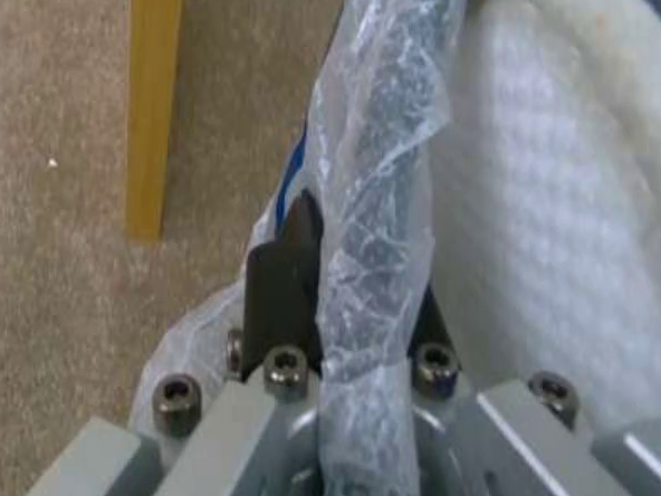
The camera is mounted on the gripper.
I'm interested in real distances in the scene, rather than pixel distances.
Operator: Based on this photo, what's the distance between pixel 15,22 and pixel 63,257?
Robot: approx. 17.2 centimeters
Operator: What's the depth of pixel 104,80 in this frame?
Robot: approx. 42.5 centimeters
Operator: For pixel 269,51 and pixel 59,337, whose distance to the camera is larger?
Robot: pixel 269,51
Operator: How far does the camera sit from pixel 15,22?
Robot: approx. 41.9 centimeters
